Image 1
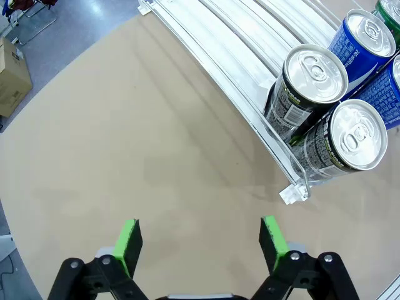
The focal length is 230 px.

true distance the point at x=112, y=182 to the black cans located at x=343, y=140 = 26cm
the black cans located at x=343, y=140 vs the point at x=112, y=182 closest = the black cans located at x=343, y=140
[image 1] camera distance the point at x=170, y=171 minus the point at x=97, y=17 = -120cm
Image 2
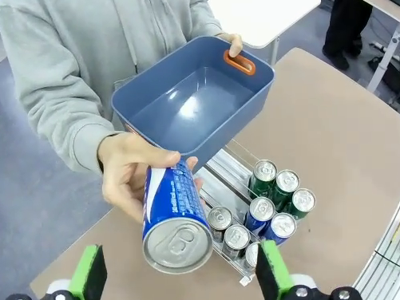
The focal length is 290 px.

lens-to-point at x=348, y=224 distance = 67cm
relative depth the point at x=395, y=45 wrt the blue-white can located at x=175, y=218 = 117cm
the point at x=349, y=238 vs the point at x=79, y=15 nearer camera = the point at x=79, y=15
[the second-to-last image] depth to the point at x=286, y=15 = 29cm
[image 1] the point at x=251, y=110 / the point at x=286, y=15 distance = 18cm
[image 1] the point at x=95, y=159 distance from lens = 29cm
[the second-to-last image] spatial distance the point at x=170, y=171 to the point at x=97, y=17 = 183cm
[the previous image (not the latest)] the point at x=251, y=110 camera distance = 26cm
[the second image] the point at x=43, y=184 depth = 173cm
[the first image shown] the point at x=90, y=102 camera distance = 30cm
